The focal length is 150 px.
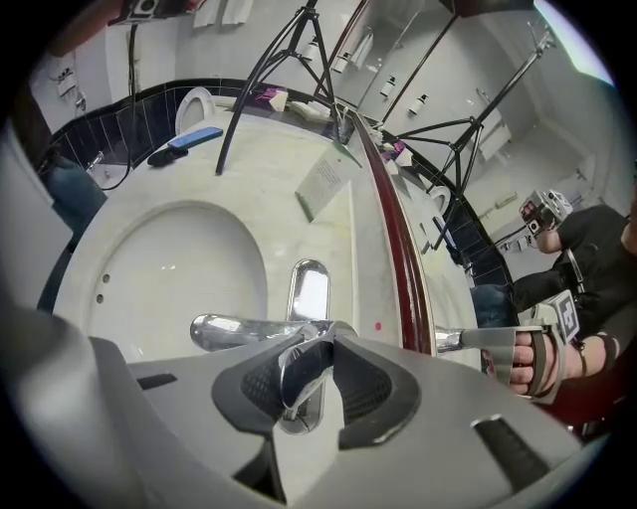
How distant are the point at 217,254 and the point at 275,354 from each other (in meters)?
0.242

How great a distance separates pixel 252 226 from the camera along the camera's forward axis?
259 millimetres

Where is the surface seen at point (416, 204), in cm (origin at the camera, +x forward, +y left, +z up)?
(60.1, -44.3, 25.0)

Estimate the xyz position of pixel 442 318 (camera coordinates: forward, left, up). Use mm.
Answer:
(365, -373, -184)

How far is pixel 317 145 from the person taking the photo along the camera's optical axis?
0.507m

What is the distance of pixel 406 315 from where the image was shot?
15.6 cm

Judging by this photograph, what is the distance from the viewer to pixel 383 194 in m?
0.258

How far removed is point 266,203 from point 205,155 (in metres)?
0.248

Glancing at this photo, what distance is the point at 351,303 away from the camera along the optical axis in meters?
0.258

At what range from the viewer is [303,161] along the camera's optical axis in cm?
41.3

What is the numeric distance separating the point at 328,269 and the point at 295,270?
6.3 centimetres

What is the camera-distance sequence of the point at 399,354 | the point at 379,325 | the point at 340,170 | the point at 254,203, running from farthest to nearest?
the point at 254,203
the point at 340,170
the point at 379,325
the point at 399,354

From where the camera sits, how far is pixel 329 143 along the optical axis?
561 millimetres

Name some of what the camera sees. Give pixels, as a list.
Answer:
- faucet handle [298, 374]

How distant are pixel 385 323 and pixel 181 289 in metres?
0.331

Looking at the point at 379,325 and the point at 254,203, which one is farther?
the point at 254,203

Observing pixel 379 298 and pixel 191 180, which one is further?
pixel 191 180

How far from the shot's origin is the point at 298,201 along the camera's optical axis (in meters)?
0.325
